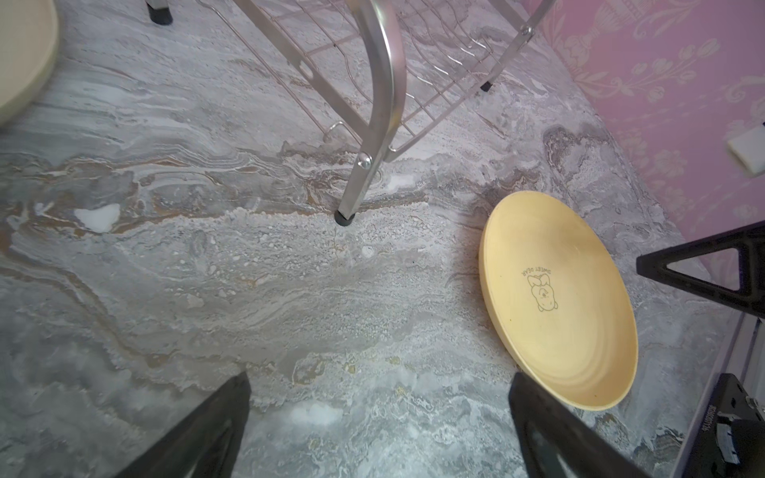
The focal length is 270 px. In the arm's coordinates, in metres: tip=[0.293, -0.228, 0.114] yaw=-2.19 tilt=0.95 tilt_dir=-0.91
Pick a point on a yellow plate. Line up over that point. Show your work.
Yellow plate: at (556, 297)
Spot straight below the gripper: (318, 379)
Error right in the image ~ 0.251 m
Error up in the image ~ 0.068 m
Image right, in the arm's axes = (cos(yaw), sin(yaw)) = (cos(-2.19), sin(-2.19)) = (-0.580, -0.814)
Image up, in the arm's axes = (-sin(yaw), cos(yaw)) = (0.814, -0.580)
Move = error right * image right + error up * image up = 0.251 * (-0.580, -0.814) + 0.068 * (0.814, -0.580) = (-0.090, -0.244) m
Goal = tip + move = (0.293, -0.228) + (-0.090, -0.244) = (0.203, -0.472) m
Length of the move = sqrt((-0.090)**2 + (-0.244)**2) = 0.260 m
Lined up before the move (within 0.02 m)? 0.260 >= 0.02, so no
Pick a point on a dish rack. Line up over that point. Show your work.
Dish rack: at (314, 30)
Spot straight below the gripper: (318, 379)
Error right in the image ~ -0.033 m
Error up in the image ~ 0.330 m
Image right, in the arm's axes = (cos(yaw), sin(yaw)) = (cos(-2.19), sin(-2.19)) = (-0.580, -0.814)
Image up, in the arm's axes = (-sin(yaw), cos(yaw)) = (0.814, -0.580)
Move = error right * image right + error up * image up = -0.033 * (-0.580, -0.814) + 0.330 * (0.814, -0.580) = (0.288, -0.165) m
Goal = tip + move = (0.293, -0.228) + (0.288, -0.165) = (0.581, -0.393) m
Length of the move = sqrt(0.288**2 + (-0.165)**2) = 0.332 m
Lined up before the move (within 0.02 m)? 0.332 >= 0.02, so no
